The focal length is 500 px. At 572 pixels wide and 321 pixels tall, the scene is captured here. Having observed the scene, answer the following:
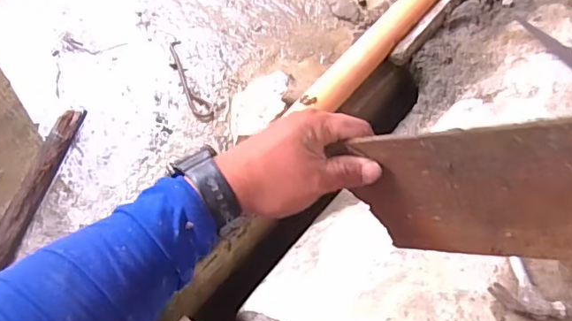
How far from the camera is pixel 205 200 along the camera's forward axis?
37.6cm

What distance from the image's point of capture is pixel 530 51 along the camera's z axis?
48.66 inches

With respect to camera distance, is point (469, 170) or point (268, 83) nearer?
point (469, 170)

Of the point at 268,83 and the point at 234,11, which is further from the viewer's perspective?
the point at 234,11

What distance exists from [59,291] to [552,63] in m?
1.184

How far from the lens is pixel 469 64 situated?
1305 millimetres

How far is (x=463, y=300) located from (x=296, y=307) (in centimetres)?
28.5

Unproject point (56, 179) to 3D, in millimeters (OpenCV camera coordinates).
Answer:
(-514, 41, 1106)

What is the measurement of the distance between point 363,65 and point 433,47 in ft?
0.702

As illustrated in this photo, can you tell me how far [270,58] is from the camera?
1.356 m

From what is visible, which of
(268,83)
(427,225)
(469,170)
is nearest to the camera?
(469,170)

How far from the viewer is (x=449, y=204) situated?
413 millimetres

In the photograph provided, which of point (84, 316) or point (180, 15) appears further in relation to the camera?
point (180, 15)

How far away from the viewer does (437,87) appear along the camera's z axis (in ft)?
4.265

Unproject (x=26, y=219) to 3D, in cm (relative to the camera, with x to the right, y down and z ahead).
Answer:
(-55.0, 12.4, 105.1)

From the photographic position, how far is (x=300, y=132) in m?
0.394

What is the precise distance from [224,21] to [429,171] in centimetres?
114.4

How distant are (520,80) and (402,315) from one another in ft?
2.092

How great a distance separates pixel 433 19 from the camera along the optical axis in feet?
4.487

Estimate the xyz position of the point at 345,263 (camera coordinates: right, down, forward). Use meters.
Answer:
(0.107, 0.188, 0.961)

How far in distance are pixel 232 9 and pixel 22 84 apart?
2.030ft

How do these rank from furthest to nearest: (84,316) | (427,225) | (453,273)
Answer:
(453,273), (427,225), (84,316)

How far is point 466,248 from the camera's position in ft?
1.474
